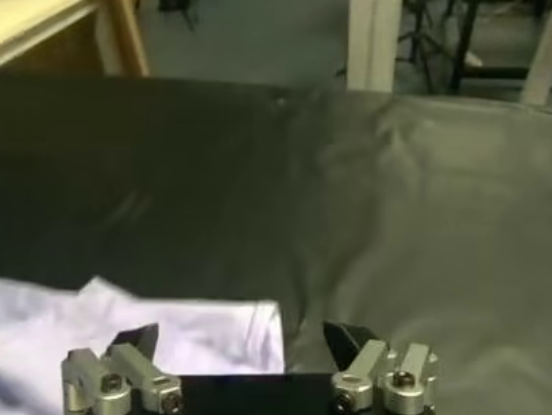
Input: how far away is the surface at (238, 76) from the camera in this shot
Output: 2539 mm
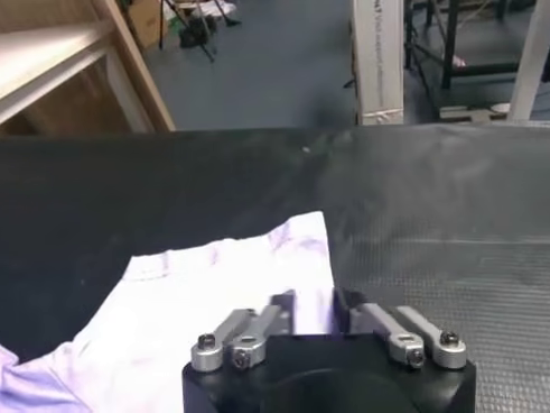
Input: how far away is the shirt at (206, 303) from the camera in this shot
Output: 261 mm
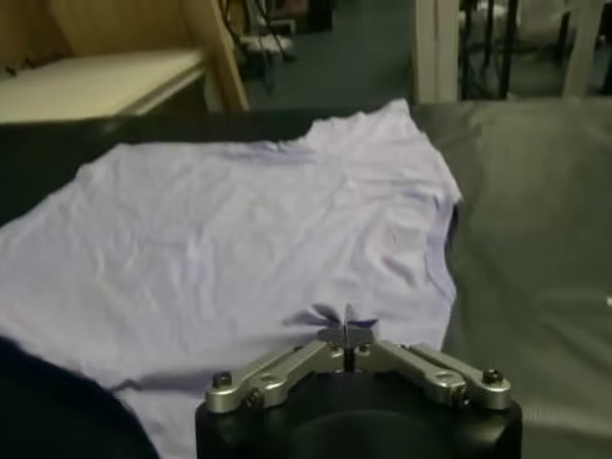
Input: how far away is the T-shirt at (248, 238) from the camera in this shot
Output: 434 mm
